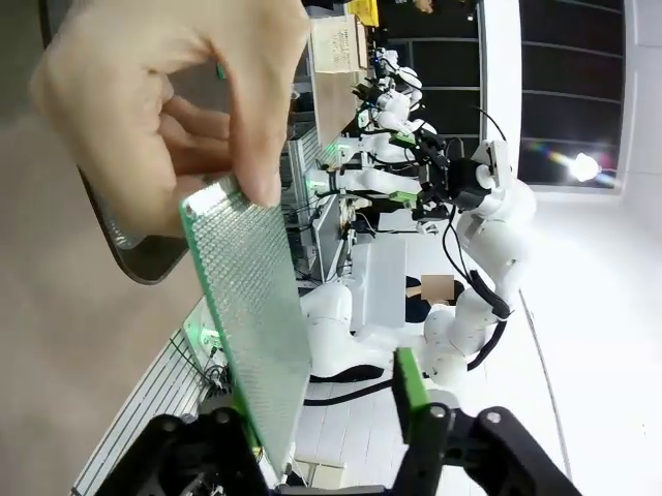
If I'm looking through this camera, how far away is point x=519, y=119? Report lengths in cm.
513.5 cm
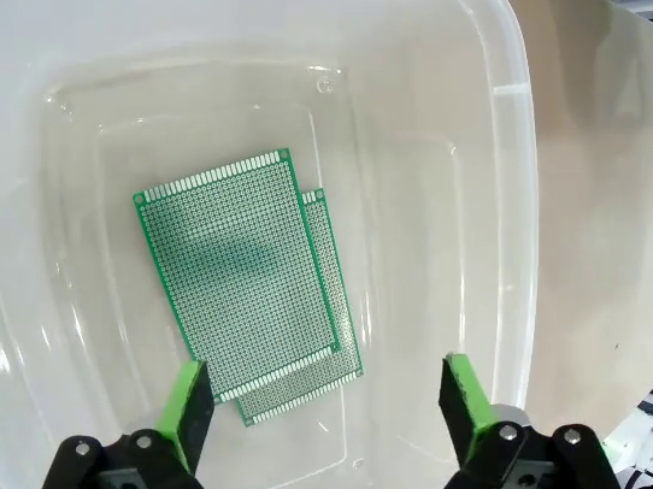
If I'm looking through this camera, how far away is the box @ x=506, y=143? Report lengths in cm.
15.9 cm
